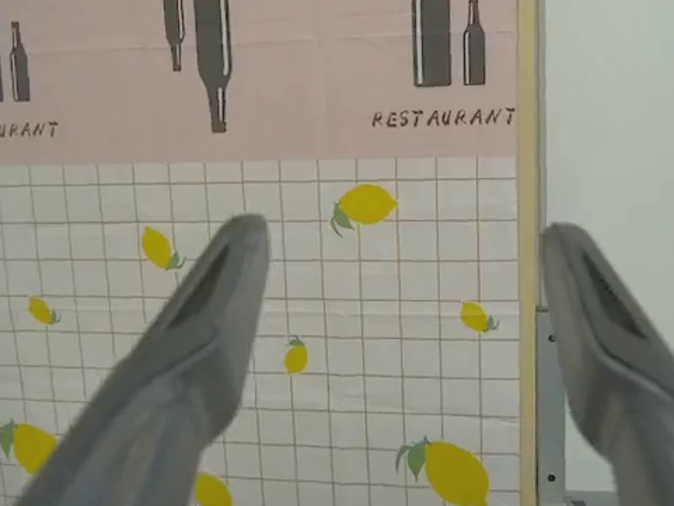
**Question:** Which is the far one, the surface at (182,244) or the surface at (506,20)? Answer in a sentence.
**Answer:** Of the pair the surface at (182,244) and the surface at (506,20), the one farther out is the surface at (182,244).

**Question:** Depth reading at the surface at (408,188)? Answer in inches. Answer in a sentence.
**Answer:** The surface at (408,188) has a depth from the camera of 32.9 inches.

**Question:** What is the depth value of the surface at (526,240)? Answer in inches. Answer in a sentence.
**Answer:** From where the picture was taken, the surface at (526,240) is about 31.4 inches away.

